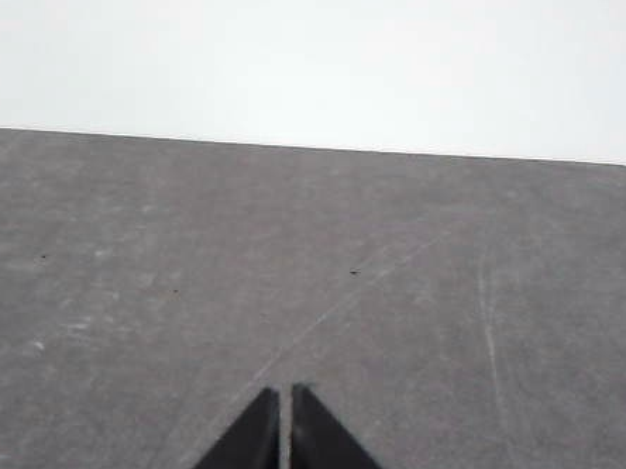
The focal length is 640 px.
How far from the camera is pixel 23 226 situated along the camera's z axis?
1.617ft

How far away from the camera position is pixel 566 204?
2.099 ft

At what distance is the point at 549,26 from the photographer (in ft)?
2.244

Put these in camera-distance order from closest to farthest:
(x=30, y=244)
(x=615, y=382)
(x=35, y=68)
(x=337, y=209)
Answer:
(x=615, y=382) → (x=30, y=244) → (x=337, y=209) → (x=35, y=68)

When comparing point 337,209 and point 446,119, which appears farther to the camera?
point 446,119

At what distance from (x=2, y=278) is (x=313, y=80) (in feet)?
1.309

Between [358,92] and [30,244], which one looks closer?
[30,244]

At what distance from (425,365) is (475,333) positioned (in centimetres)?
5.5

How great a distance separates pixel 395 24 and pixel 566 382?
0.430 metres

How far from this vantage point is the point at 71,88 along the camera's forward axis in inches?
27.06

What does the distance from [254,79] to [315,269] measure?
0.302 metres

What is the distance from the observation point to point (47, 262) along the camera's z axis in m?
0.446

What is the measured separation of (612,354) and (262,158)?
40.0 cm

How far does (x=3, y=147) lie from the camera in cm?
65.0

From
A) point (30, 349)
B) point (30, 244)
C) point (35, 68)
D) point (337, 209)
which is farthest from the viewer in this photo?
point (35, 68)

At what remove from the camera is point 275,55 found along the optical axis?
684 mm

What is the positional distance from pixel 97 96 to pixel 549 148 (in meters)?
0.509

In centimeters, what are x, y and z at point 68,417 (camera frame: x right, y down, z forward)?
(-12.2, 9.1, 31.1)

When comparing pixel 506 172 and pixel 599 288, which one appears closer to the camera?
pixel 599 288

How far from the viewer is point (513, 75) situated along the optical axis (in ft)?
2.316

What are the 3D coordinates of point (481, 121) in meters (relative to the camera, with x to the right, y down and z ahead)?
(0.188, -0.126, 0.728)

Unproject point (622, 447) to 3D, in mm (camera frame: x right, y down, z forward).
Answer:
(158, 109, 332)

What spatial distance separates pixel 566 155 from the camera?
751 mm
